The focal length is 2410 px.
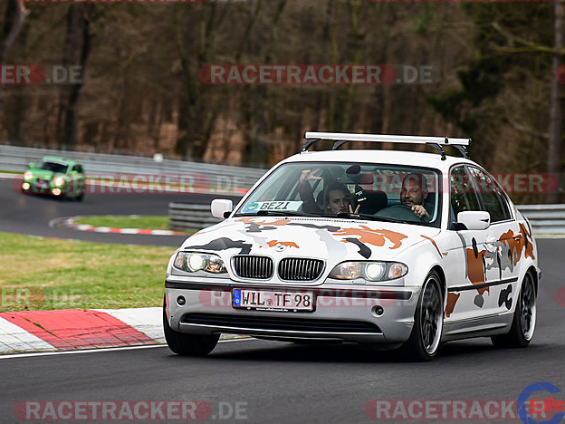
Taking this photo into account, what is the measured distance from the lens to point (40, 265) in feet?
132

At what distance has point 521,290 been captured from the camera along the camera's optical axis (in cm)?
2188

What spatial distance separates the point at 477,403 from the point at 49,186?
61960mm

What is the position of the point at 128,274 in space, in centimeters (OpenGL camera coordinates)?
(-219, -89, -3425)

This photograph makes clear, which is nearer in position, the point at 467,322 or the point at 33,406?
the point at 33,406

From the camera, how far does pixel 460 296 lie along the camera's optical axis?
63.0 ft

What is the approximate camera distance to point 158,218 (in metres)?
69.6

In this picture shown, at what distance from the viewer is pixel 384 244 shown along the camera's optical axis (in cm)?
1759

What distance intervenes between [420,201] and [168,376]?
4.22 meters

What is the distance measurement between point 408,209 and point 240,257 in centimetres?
237

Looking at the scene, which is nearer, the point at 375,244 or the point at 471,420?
the point at 471,420

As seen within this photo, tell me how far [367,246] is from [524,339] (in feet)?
15.6

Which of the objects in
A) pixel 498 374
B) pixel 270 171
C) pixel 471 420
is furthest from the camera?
pixel 270 171

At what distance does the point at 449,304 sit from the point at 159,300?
8.49 metres

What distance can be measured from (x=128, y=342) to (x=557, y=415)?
7.16 meters

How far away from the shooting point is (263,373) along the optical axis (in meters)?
16.5

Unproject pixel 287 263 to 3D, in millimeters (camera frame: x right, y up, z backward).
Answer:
(36, -367, -17299)

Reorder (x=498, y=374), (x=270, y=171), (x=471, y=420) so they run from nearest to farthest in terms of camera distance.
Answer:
(x=471, y=420) < (x=498, y=374) < (x=270, y=171)

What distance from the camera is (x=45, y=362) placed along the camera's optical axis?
56.7 ft

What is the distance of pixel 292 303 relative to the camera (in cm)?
1722

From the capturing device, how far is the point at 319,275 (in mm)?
17187

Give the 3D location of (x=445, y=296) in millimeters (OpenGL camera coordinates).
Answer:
(1259, -652, -18565)
